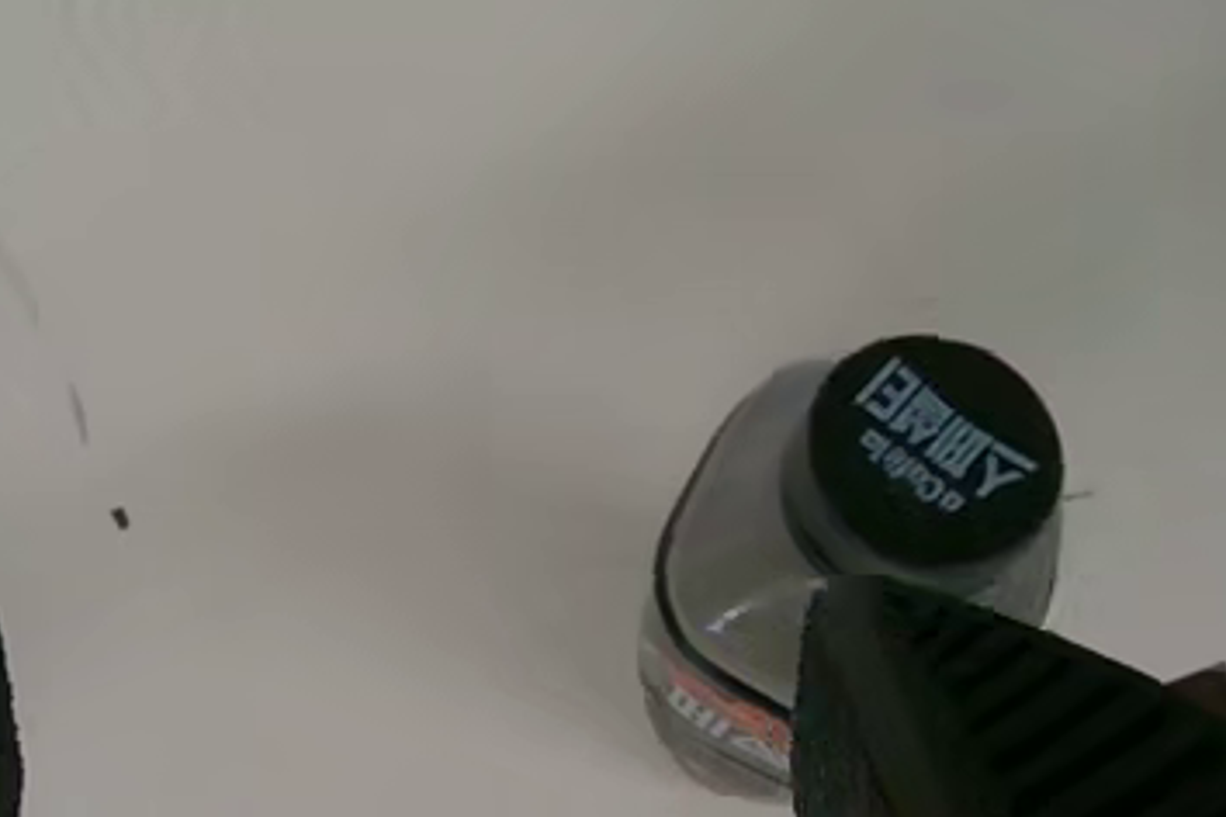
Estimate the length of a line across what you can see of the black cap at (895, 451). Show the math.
True span ≈ 3.8 cm
Edge pixels: (805, 451), (1061, 451)
Apparent span = 1061 - 805 = 256 px
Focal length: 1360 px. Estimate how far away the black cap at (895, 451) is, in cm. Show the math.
Distance from the camera = focal length * true span / apparent span = 1360 * 3.8 / 256 = 20.2 cm
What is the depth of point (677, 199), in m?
0.405
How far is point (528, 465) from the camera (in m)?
0.378
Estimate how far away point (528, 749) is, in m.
0.351
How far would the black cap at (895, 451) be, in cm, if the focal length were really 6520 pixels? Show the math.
Distance from the camera = focal length * true span / apparent span = 6520 * 3.8 / 256 = 96.8 cm
